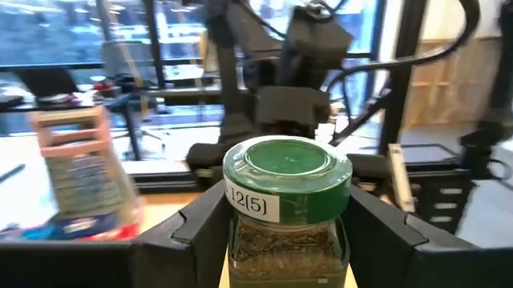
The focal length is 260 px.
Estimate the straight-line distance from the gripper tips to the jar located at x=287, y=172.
1.2 in

